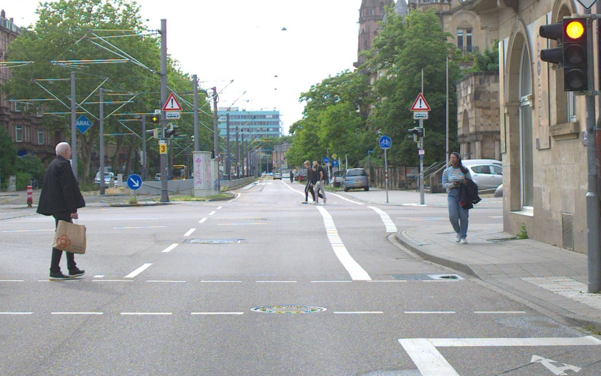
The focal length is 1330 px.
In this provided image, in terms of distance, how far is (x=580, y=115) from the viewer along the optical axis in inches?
848

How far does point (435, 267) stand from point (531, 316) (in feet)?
23.5

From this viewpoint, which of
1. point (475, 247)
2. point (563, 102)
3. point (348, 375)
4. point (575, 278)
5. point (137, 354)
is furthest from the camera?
point (475, 247)

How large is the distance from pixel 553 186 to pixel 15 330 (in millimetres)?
12893

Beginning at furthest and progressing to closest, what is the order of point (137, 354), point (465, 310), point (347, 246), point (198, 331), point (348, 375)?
1. point (347, 246)
2. point (465, 310)
3. point (198, 331)
4. point (137, 354)
5. point (348, 375)

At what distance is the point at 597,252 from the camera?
1958 centimetres

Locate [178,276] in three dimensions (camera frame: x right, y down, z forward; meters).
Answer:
(-1.66, 1.20, 18.13)

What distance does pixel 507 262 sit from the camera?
745 inches

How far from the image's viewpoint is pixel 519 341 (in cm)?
1110

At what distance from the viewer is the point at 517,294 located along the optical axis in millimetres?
15459

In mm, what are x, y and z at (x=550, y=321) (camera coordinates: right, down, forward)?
(2331, 1238, 12475)

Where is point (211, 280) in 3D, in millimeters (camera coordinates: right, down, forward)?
(-1180, 1203, 17546)

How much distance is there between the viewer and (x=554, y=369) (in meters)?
9.61

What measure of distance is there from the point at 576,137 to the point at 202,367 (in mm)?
12295

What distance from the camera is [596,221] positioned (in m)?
19.7

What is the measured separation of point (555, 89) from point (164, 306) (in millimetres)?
10641

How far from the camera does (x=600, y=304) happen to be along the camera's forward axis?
14000mm

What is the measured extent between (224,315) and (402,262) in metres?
8.90

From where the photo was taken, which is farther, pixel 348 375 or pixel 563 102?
pixel 563 102

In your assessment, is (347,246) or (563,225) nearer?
(563,225)

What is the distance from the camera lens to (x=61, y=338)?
444 inches

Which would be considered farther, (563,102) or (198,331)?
(563,102)

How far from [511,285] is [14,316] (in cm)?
657
